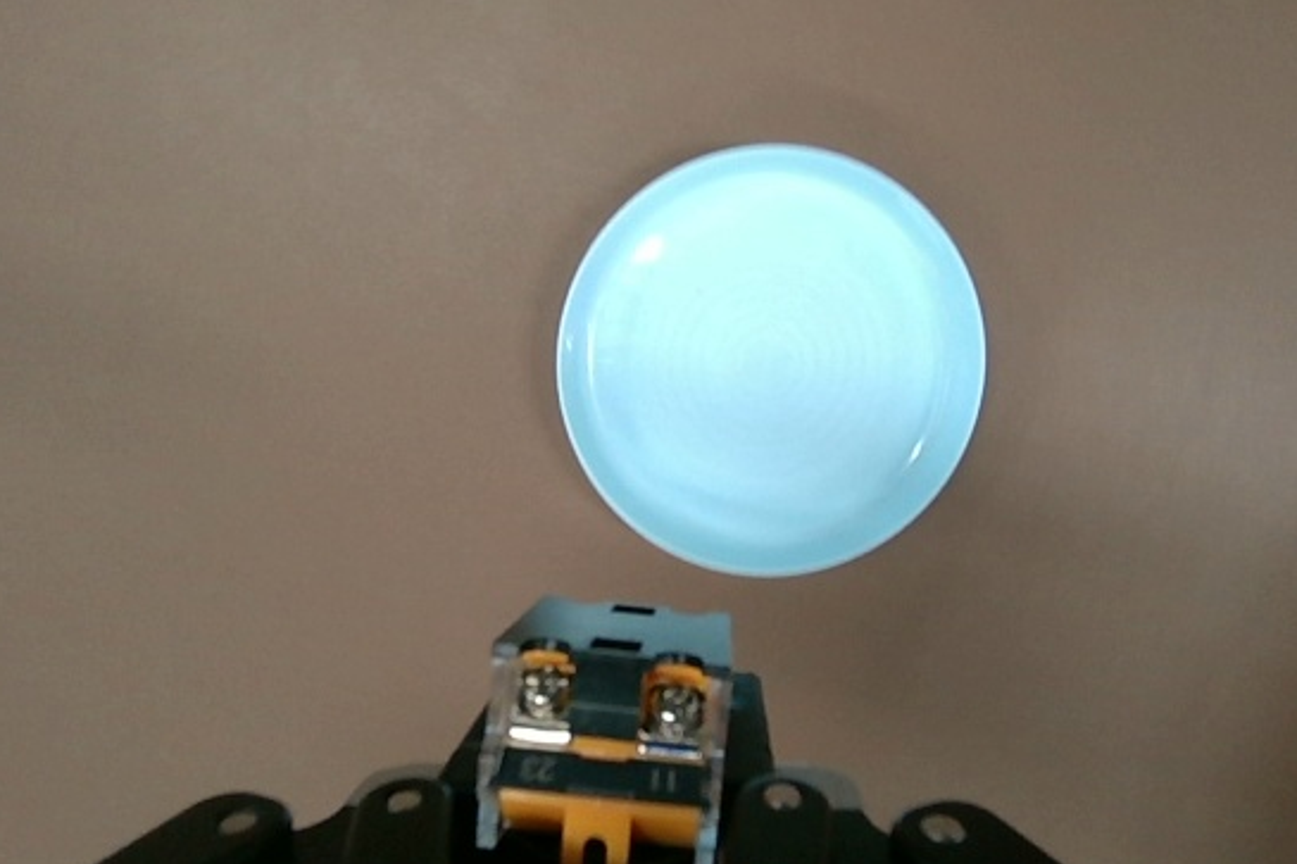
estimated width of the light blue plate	0.19 metres.
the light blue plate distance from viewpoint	0.41 metres.
